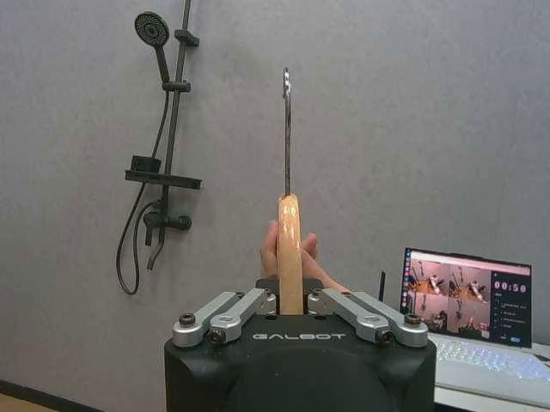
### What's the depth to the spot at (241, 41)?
1.31 m

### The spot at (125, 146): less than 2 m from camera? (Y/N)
Y

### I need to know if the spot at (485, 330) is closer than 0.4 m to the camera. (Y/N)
N

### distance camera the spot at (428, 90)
1.15 m

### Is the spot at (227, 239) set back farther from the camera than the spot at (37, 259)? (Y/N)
N

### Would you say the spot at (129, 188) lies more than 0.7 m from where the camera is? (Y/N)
Y

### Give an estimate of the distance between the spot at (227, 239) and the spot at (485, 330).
0.90 m

